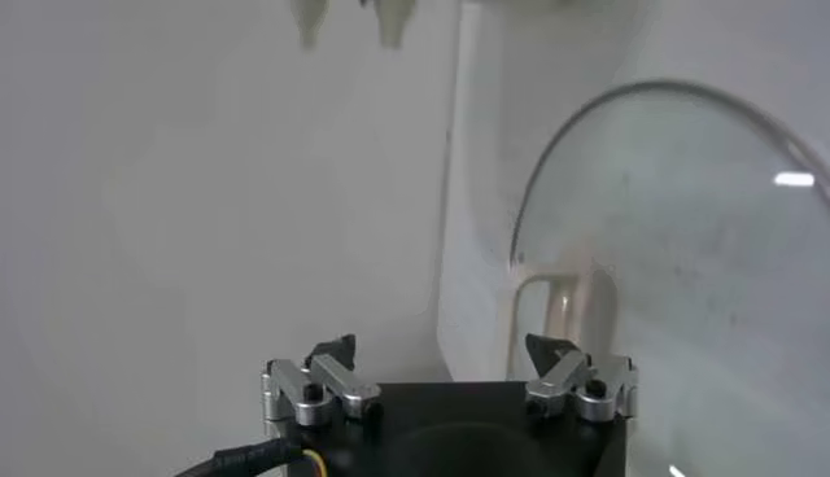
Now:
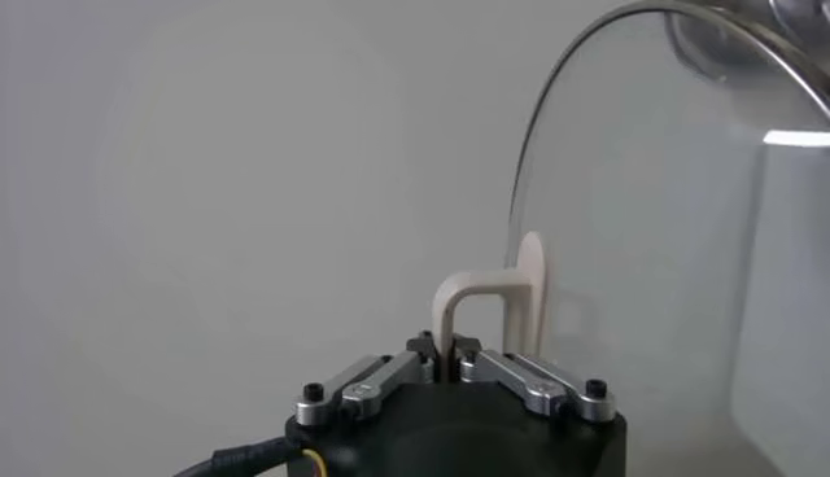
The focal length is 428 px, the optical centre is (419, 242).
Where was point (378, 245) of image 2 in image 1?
[89, 182]
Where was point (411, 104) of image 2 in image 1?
[119, 34]
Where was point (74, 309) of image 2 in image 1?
out of view
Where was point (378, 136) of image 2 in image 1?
[81, 64]
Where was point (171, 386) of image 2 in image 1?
out of view
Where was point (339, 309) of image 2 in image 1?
[45, 250]
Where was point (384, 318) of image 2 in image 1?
[101, 260]
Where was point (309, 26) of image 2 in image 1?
out of view
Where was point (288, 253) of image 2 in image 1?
out of view
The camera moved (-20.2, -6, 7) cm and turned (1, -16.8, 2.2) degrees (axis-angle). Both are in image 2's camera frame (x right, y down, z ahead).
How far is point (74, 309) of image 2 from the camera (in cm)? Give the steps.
In image 1: out of view, so can't triangulate
Depth: about 67.7 cm
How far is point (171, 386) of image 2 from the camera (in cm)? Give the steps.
In image 1: out of view, so can't triangulate
Depth: about 69.3 cm
